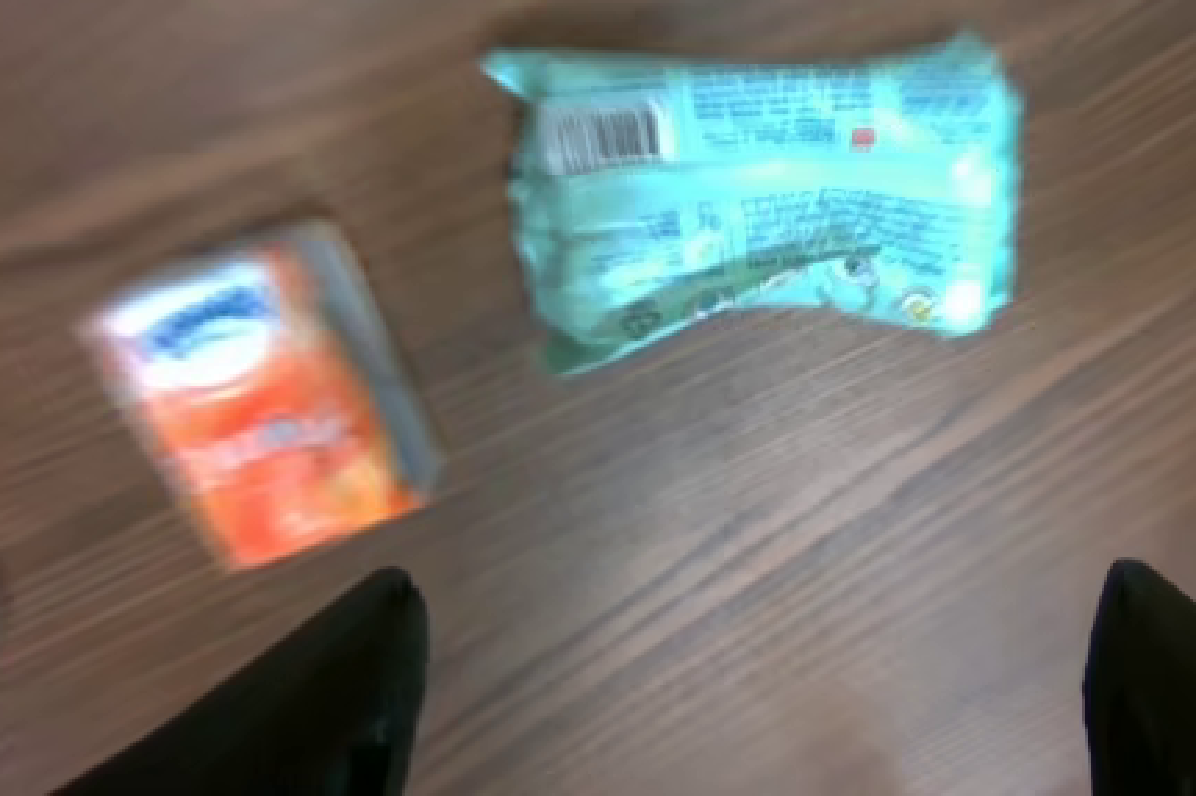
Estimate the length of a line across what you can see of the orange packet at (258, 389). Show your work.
True size ≈ 7.4 cm
Opposite edges: (203, 261), (324, 541)
Size in the image = √((324 − 203)² + (541 − 261)²) = 305 px
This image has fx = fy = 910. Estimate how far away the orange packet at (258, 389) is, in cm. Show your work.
Depth = focal length × true size / size in the image = 910 × 7.4 / 305 = 22.1 cm
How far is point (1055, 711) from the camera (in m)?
0.33
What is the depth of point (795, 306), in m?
0.25
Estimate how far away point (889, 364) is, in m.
0.27
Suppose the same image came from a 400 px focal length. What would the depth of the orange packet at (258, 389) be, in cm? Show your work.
Depth = focal length × true size / size in the image = 400 × 7.4 / 305 = 9.7 cm
